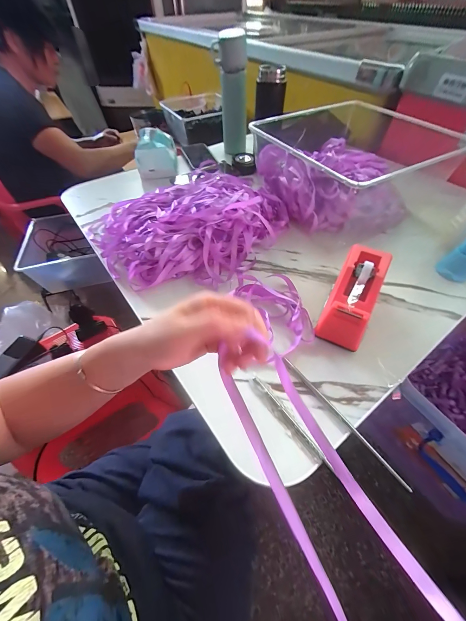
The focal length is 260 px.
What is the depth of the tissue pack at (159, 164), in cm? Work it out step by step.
Opposite edges: (152, 127), (152, 191)
Physical size ≈ 17.0 cm
Size in the image = 191 - 127 = 64 px
Depth = focal length · physical size / size in the image = 260 · 17.0 / 64 = 69.1 cm
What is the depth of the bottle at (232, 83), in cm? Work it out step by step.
Opposite edges: (233, 28), (232, 156)
Physical size ≈ 35.7 cm
Size in the image = √((233 - 232)² + (156 - 28)²) = 128 px
Depth = focal length · physical size / size in the image = 260 · 35.7 / 128 = 72.5 cm
